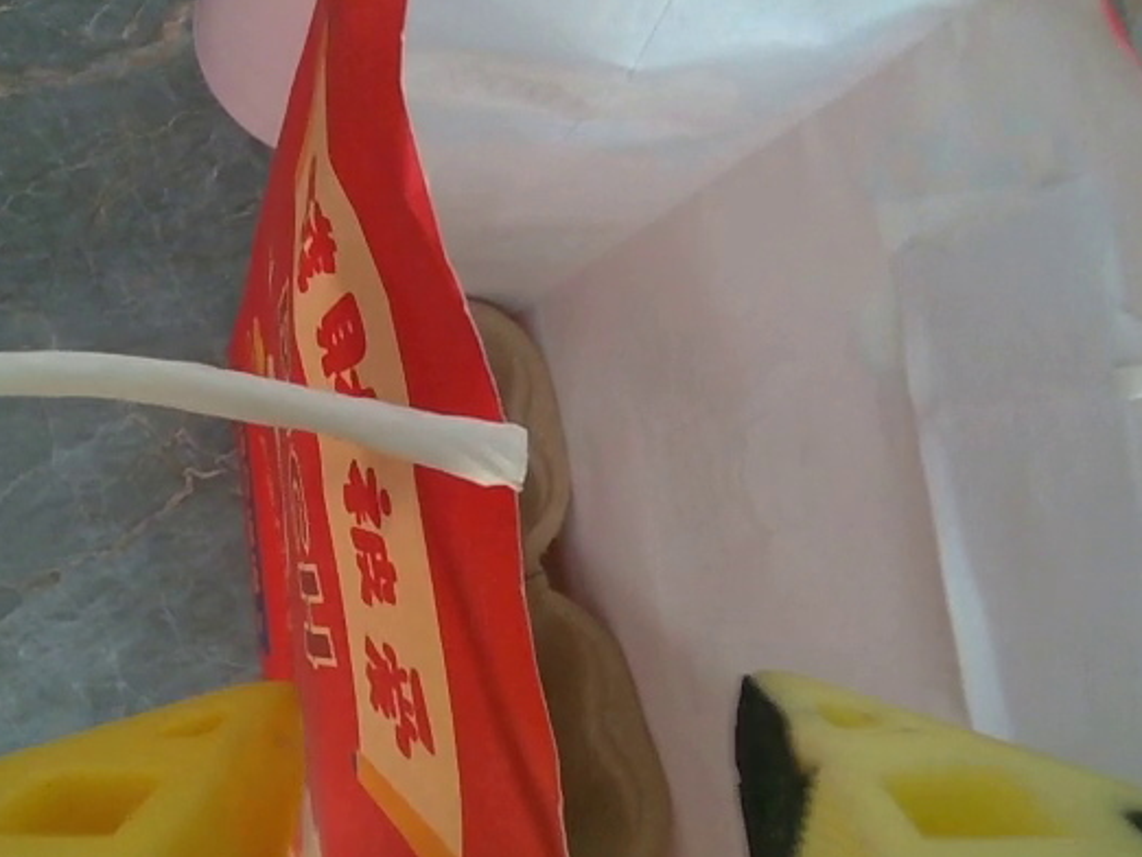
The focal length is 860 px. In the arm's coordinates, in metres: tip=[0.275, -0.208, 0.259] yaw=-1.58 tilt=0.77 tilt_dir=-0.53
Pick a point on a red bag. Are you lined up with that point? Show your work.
Red bag: pixel (390, 571)
Spot straight below the gripper: (514, 718)
Gap right in the image ≈ -0.011 m
Gap up in the image ≈ 0.016 m
Image right, in the arm's axes = (cos(yaw), sin(yaw)) = (cos(-1.58), sin(-1.58)) = (-0.009, -1.000)
Image up, in the arm's axes = (-sin(yaw), cos(yaw)) = (1.000, -0.009)
Move = gap right * image right + gap up * image up = -0.011 * (-0.009, -1.000) + 0.016 * (1.000, -0.009) = (0.016, 0.011) m
Target = tip + move = (0.275, -0.208) + (0.016, 0.011) = (0.291, -0.197) m
Distance to move = sqrt(0.016^2 + 0.011^2) = 0.019 m
Lined up (within 0.02 m)? 0.019 < 0.02, so yes
